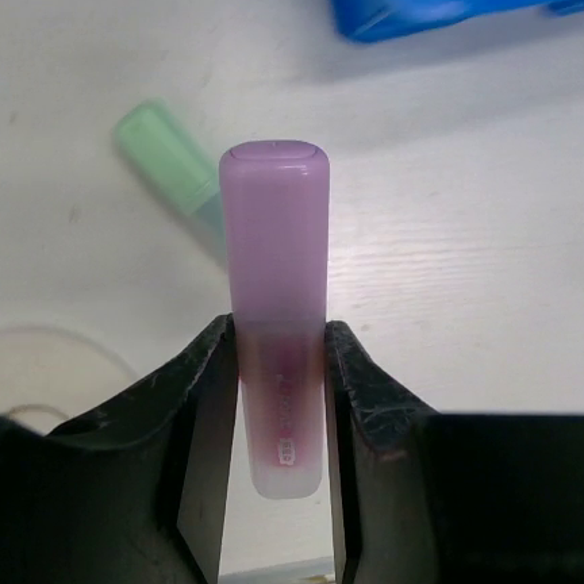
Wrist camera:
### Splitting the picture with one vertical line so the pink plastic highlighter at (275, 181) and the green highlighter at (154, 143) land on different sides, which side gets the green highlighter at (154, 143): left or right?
left

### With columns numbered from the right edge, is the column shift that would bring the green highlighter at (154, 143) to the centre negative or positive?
negative

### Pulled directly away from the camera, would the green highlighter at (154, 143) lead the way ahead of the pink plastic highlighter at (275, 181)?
yes

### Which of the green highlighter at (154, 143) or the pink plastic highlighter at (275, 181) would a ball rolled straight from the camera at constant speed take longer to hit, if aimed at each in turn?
the green highlighter

